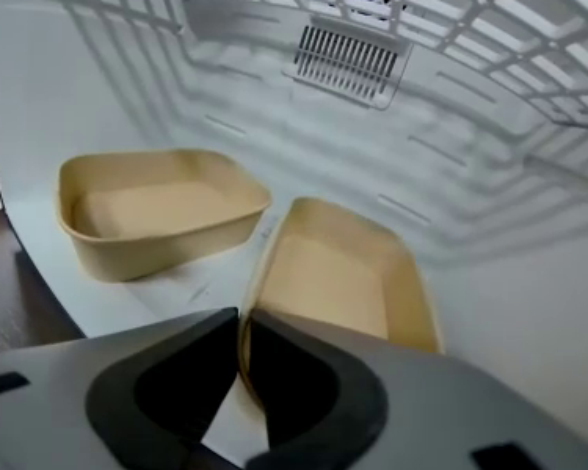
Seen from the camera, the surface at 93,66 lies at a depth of 12.4 cm.
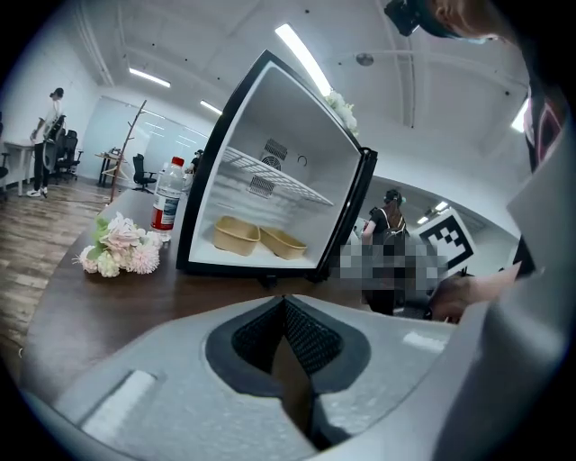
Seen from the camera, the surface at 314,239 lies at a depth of 47.7 cm.
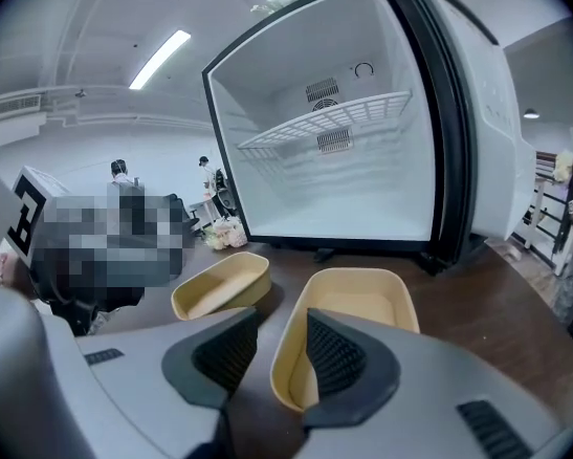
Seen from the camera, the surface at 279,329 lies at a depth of 18.6 cm.
